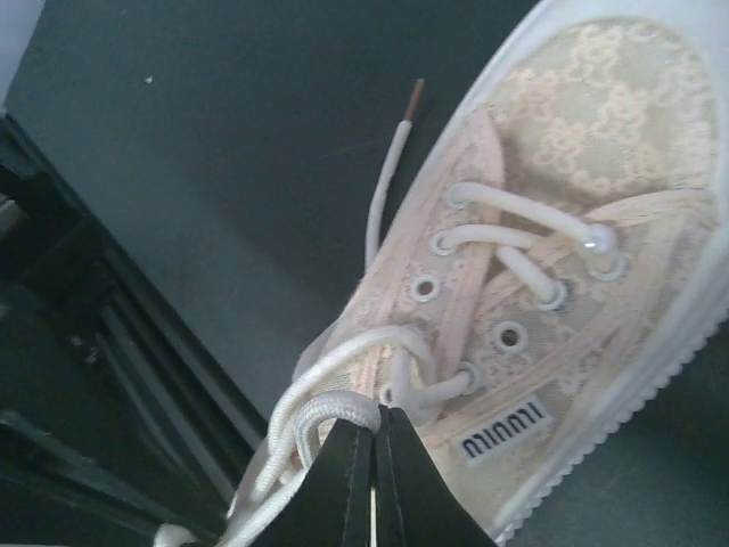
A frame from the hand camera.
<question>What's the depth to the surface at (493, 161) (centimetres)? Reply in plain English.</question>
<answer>Looking through the camera, the surface at (493, 161) is about 13.1 centimeters away.</answer>
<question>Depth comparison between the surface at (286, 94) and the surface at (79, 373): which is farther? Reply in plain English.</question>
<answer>Between the surface at (79, 373) and the surface at (286, 94), the one that lies farther from the camera is the surface at (286, 94).</answer>
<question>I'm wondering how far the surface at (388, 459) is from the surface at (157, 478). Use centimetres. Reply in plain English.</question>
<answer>Straight-line distance, the surface at (157, 478) to the surface at (388, 459): 6.7 centimeters.</answer>
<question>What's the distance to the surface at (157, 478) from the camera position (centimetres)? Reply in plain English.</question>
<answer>Measured from the camera, the surface at (157, 478) is 10.6 centimeters away.</answer>
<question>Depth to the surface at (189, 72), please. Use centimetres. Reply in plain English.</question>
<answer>The estimated depth of the surface at (189, 72) from the camera is 30.2 centimeters.</answer>
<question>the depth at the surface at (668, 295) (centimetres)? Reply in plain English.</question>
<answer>The surface at (668, 295) is at a depth of 10.9 centimeters.</answer>
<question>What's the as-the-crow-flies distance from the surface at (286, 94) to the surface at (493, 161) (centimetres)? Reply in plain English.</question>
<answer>As the crow flies, the surface at (286, 94) to the surface at (493, 161) is 16.0 centimeters.</answer>
